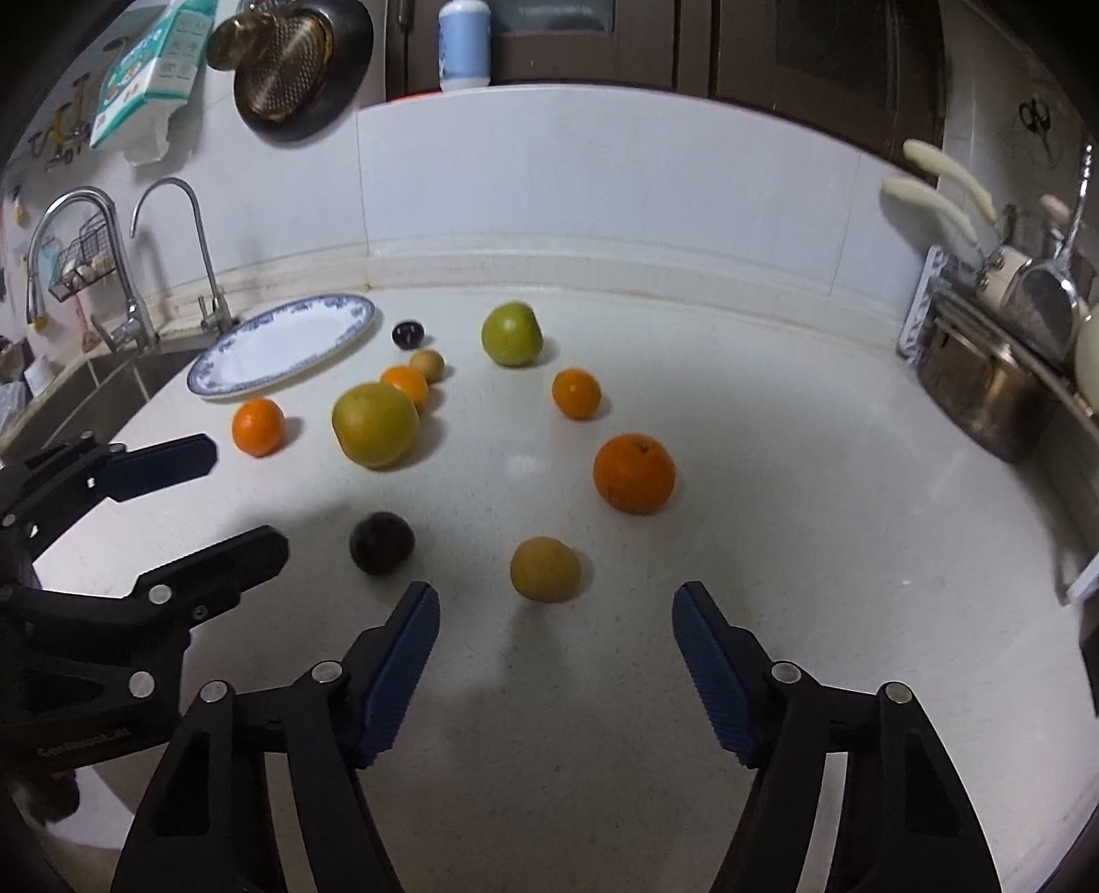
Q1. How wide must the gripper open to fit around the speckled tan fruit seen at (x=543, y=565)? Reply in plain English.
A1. Width-wise, the speckled tan fruit seen at (x=543, y=565) comes in at 2.9 cm.

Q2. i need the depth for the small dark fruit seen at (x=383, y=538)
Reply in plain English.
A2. By my estimate, the small dark fruit seen at (x=383, y=538) is 17.5 cm from the camera.

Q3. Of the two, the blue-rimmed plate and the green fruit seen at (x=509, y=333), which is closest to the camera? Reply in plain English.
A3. Between the blue-rimmed plate and the green fruit seen at (x=509, y=333), the lens is nearest to the green fruit.

